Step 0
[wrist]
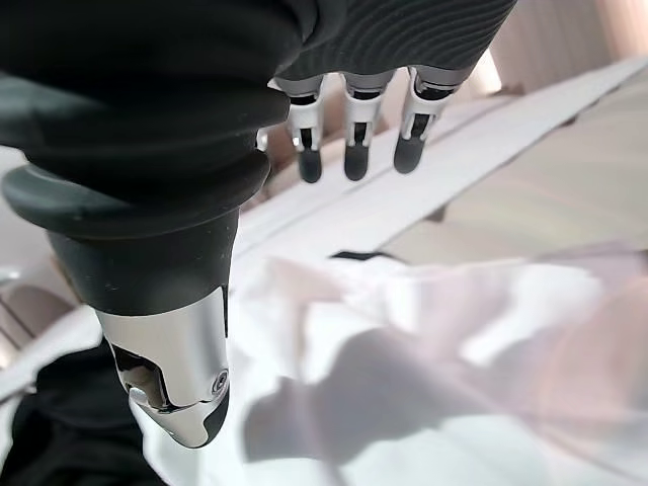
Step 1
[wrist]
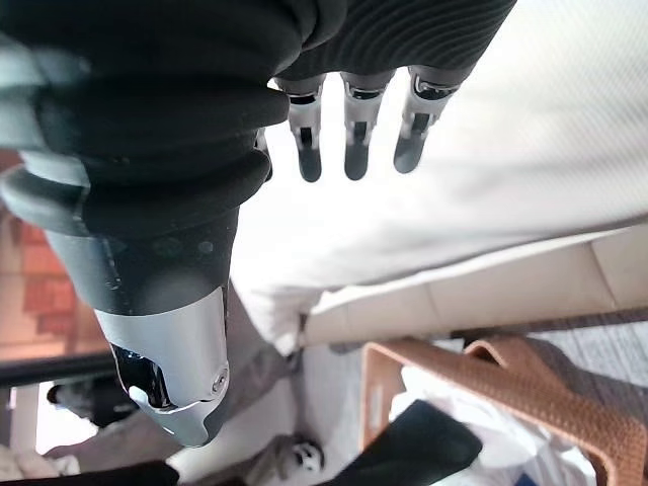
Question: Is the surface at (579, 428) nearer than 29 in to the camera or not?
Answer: yes

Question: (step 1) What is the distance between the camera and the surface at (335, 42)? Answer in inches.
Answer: 3.3 in

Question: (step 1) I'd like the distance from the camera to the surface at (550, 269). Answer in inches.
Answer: 14.9 in

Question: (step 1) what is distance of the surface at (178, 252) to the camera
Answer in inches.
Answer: 2.4 in

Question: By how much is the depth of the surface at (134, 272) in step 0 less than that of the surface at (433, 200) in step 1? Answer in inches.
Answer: 10.6 in

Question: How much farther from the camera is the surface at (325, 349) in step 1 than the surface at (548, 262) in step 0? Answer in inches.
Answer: 36.2 in

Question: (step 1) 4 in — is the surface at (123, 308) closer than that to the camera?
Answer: yes

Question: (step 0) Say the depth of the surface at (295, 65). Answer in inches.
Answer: 3.6 in

